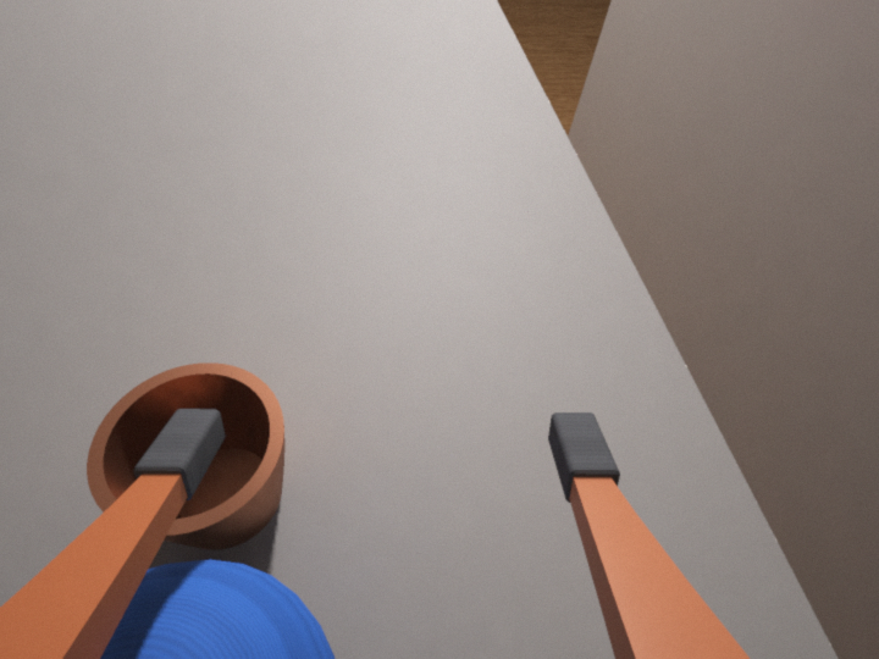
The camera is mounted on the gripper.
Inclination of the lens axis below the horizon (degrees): 53°
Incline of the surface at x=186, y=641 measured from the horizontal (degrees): 26°
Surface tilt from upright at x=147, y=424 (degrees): 8°
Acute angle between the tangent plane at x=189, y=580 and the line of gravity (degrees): 40°
